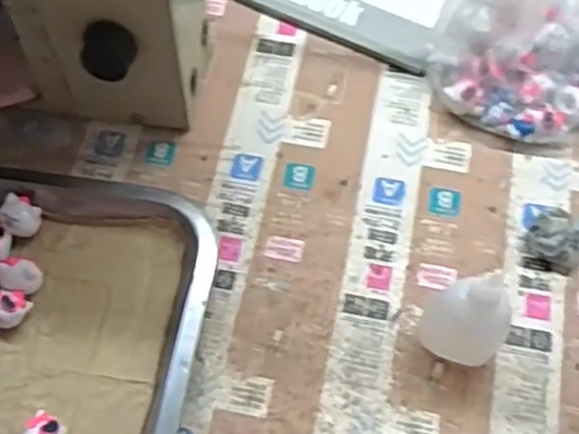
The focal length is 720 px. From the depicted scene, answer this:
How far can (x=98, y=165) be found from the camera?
0.475 m

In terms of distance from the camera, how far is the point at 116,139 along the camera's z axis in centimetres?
48.8

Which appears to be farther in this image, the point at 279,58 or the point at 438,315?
the point at 279,58

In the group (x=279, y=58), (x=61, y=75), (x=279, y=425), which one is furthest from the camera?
(x=279, y=58)

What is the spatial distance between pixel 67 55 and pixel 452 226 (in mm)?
261

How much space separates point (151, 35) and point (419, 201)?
19.5 cm

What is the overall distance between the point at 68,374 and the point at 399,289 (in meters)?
0.203

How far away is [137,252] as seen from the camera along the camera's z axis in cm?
43.9

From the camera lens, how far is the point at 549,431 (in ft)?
1.310

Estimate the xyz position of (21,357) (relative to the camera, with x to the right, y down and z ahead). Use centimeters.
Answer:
(-15.8, 8.3, 40.6)

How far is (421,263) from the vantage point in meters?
0.450

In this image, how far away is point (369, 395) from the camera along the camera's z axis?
40.4 cm

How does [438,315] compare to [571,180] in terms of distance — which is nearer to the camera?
[438,315]

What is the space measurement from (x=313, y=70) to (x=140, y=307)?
21.3cm

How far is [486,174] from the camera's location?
485 mm

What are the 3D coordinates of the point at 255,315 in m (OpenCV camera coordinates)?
(-0.021, 0.060, 0.427)

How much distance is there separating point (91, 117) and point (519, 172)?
11.27 inches

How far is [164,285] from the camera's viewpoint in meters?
0.427

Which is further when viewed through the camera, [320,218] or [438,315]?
[320,218]

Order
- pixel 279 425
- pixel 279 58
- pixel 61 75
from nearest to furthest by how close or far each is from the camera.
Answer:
pixel 279 425 → pixel 61 75 → pixel 279 58

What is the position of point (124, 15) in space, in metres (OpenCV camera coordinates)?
(-0.094, -0.112, 0.414)

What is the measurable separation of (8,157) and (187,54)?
138 mm

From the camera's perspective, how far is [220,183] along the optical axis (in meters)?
0.471
